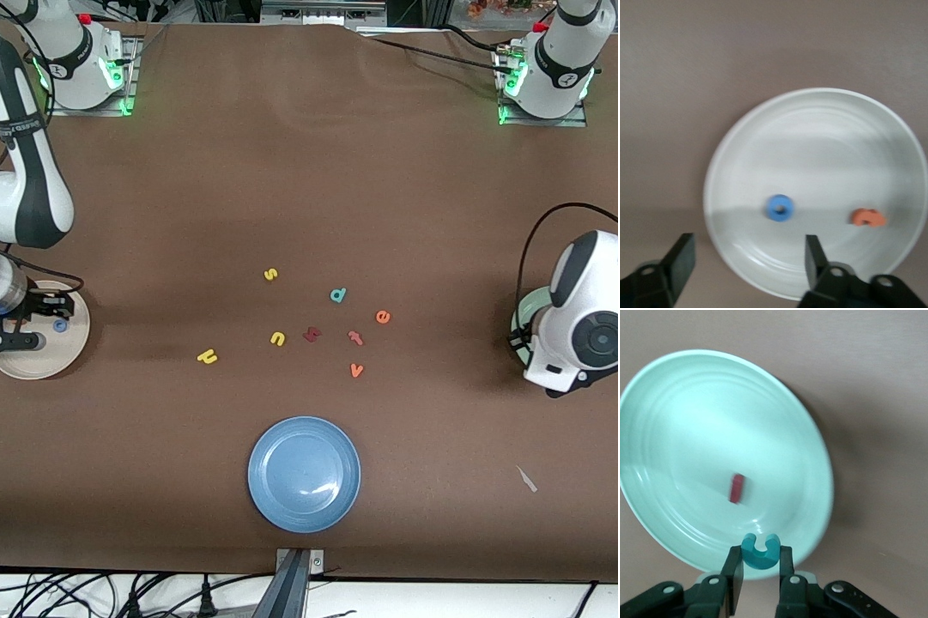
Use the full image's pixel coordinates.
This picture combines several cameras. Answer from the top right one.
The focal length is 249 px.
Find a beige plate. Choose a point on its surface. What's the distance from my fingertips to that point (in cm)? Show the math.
Where the fingertips would meet: at (751, 245), depth: about 16.4 cm
Beige plate: at (830, 129), depth: about 22.5 cm
Forward = object depth - fingertip depth = 22.5 - 16.4 = 6.1 cm
Right of the fingertips: about 6.8 cm
Down from the fingertips: about -8.3 cm
Distance = sqrt(forward^2 + right^2 + down^2) = sqrt(6.1^2 + 6.8^2 + (-8.3)^2) = 12.3 cm
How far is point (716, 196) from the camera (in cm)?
21.9
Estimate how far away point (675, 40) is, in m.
0.21
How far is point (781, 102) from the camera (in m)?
0.20
